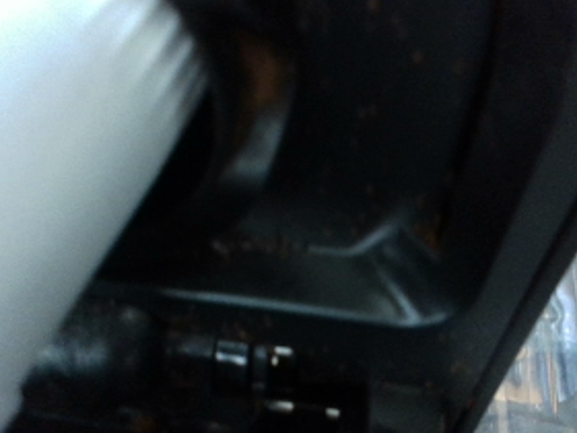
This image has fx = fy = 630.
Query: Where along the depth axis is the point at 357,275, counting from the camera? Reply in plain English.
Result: In this image, the depth of the point at 357,275 is roughly 3.2 inches.
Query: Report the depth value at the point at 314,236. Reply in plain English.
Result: In camera coordinates, the point at 314,236 has a depth of 3.2 inches.
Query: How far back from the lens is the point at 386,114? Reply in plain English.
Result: The camera sees the point at 386,114 at a depth of 2.6 inches.
